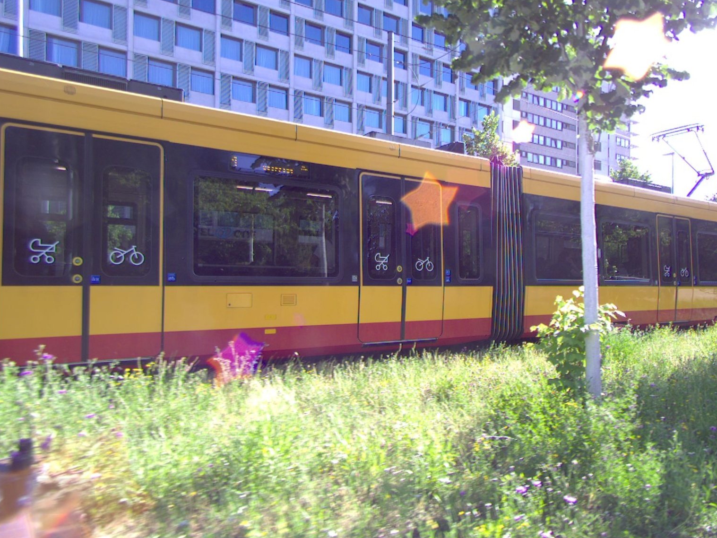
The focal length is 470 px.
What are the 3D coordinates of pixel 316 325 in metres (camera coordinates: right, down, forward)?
(-0.57, 0.73, 6.28)

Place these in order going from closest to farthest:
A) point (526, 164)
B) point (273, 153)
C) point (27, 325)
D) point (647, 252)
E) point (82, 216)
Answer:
point (27, 325), point (82, 216), point (273, 153), point (526, 164), point (647, 252)

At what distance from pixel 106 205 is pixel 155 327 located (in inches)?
55.1

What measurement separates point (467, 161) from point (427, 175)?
91 centimetres

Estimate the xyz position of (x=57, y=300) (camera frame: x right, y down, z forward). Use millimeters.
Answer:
(-3102, 310, 4783)

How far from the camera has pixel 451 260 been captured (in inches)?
290

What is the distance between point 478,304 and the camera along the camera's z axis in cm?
785

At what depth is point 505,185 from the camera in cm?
817

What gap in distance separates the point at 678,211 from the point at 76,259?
41.0 ft

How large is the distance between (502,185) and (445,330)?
2697mm

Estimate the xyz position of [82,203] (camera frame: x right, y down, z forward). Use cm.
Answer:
(-295, -67, 497)

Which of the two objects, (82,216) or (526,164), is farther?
(526,164)

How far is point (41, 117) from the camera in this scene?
15.6ft

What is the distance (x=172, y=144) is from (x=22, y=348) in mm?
2589

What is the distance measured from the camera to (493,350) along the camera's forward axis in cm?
788

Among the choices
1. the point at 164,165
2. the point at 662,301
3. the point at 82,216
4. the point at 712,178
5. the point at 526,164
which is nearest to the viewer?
the point at 82,216

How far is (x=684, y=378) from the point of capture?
18.3 feet

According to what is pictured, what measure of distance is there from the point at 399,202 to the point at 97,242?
13.1 feet

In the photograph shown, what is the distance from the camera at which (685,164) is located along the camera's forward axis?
1373 centimetres

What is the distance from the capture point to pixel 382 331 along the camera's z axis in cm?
680

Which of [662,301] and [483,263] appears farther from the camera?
[662,301]

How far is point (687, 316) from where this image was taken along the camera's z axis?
11.5 metres

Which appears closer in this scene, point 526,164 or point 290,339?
point 290,339
